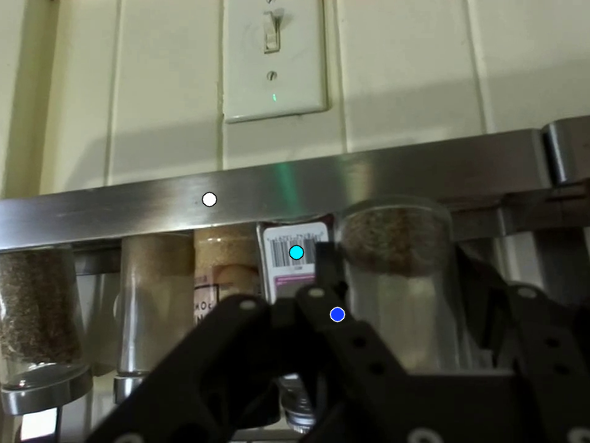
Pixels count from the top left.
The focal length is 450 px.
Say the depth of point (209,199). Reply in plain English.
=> 19.6 centimetres.
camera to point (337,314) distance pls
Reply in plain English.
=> I'd estimate 11.3 centimetres.
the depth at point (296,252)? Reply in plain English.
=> 20.4 centimetres, roughly.
